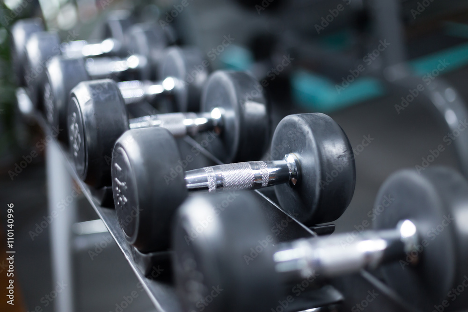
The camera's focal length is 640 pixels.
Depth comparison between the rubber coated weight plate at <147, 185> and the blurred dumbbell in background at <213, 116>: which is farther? the blurred dumbbell in background
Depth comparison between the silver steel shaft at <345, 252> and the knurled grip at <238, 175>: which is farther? the knurled grip
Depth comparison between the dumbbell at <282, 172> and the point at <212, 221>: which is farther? the dumbbell at <282, 172>
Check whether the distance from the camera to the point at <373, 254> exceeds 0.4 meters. yes
